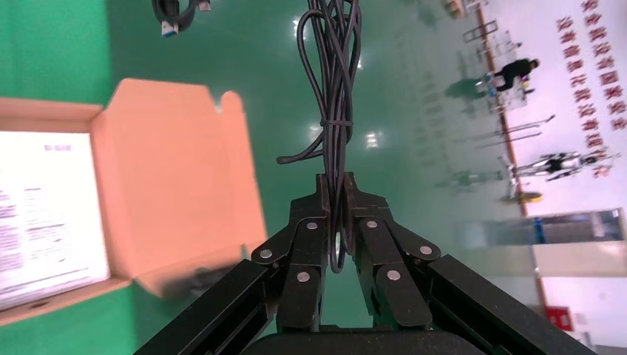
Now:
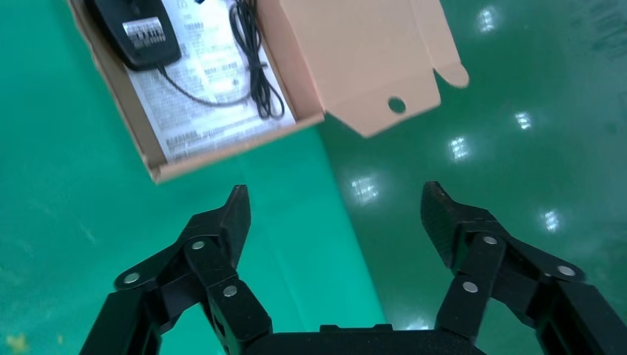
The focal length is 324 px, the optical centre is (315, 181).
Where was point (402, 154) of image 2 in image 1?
hidden
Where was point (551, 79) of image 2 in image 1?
hidden
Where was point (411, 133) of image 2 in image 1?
hidden
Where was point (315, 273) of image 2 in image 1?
out of view
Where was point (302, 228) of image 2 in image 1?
out of view
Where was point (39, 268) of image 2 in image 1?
out of view
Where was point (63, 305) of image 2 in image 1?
out of view
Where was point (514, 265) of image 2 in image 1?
on the gripper
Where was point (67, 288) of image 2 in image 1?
out of view
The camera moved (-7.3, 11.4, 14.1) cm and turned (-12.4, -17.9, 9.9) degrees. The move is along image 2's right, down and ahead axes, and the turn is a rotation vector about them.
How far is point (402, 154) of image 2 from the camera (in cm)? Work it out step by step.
Match in image 1: hidden, so can't triangulate
Depth ≈ 46.3 cm
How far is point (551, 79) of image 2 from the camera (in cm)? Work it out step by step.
Match in image 1: hidden, so can't triangulate
Depth ≈ 61.2 cm
